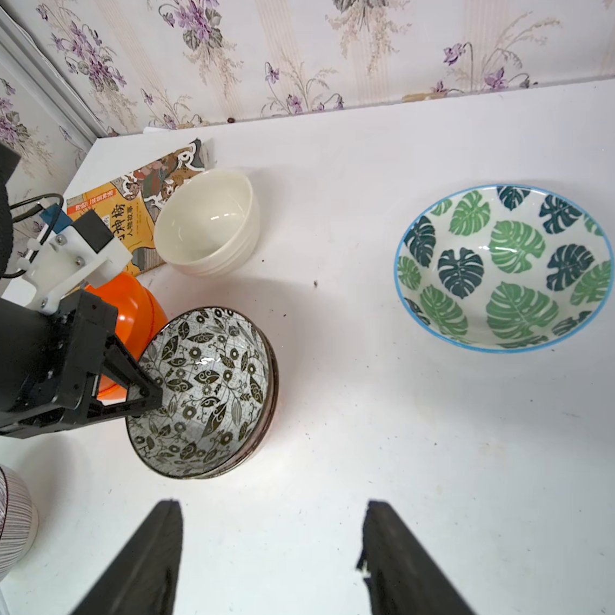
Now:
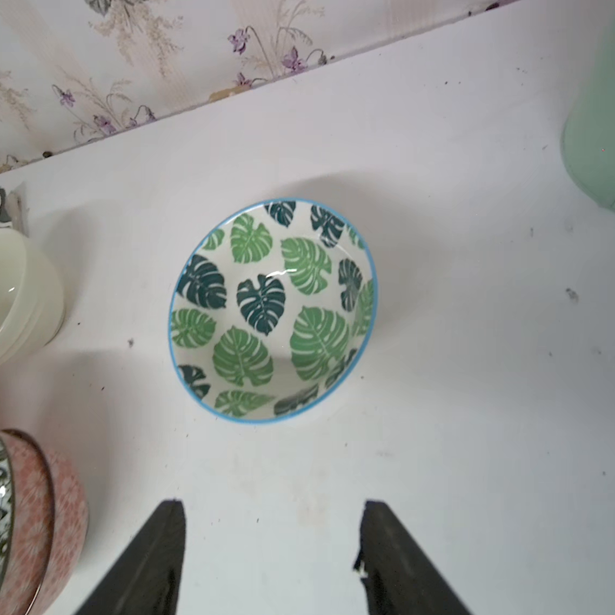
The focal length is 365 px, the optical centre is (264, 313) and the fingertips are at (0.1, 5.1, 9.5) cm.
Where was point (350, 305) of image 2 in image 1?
[562, 285]
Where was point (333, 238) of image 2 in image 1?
[561, 225]
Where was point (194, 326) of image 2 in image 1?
[410, 273]
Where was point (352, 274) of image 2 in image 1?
[576, 258]
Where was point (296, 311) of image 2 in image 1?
[494, 284]
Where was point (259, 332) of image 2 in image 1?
[454, 294]
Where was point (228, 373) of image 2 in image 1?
[431, 318]
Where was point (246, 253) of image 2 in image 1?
[461, 226]
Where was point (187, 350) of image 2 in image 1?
[407, 289]
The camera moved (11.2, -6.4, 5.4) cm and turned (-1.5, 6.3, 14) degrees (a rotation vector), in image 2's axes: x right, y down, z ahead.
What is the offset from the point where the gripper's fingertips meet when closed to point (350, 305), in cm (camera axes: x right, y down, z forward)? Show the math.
Same point in image 1: (562, 285)
Lens distortion: small
Without the rotation = (562, 285) rotated by (1.5, -6.3, -14) degrees = (487, 216)
Shift in x = 487 − 350 = 137 px
Pixels from centre = 487 − 264 = 223 px
Depth = (focal length × move right − pixels from centre × move ahead) ÷ shift = (365 × 11.2 − 223 × 5.4) ÷ 137 = (4088 − 1204.2) ÷ 137 = 2883.8 ÷ 137 = 21.0 cm
Right of the camera = (x − centre x) × depth ÷ focal length = (350 − 264) × 21.0 ÷ 365 = 4.9 cm
Down from the camera = (y − centre y) × depth ÷ focal length = (305 − 313) × 21.0 ÷ 365 = -0.5 cm
From the fingertips = (right, down, depth) − fingertips = (4.9, -0.5, 21.0) − (0.1, 5.1, 9.5) = (4.8, -5.6, 11.5) cm
Is that point where the fingertips would close? no
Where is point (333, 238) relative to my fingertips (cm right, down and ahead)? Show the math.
Same point in image 1: (561, 225)
Lens distortion: small
Without the rotation = (561, 225) rotated by (1.5, -6.3, -14) degrees = (474, 162)
Shift in x = 474 − 333 = 141 px
Pixels from centre = 474 − 264 = 210 px
Depth = (focal length × move right − pixels from centre × move ahead) ÷ shift = (365 × 11.2 − 210 × 5.4) ÷ 141 = (4088 − 1134) ÷ 141 = 2954 ÷ 141 = 21.0 cm
Right of the camera ≈ 4.0 cm
Down from the camera ≈ -4.1 cm
From the fingertips = (right, down, depth) − fingertips = (4.0, -4.1, 21.0) − (0.1, 5.1, 9.5) = (3.9, -9.2, 11.5) cm
Is that point where the fingertips would close? no
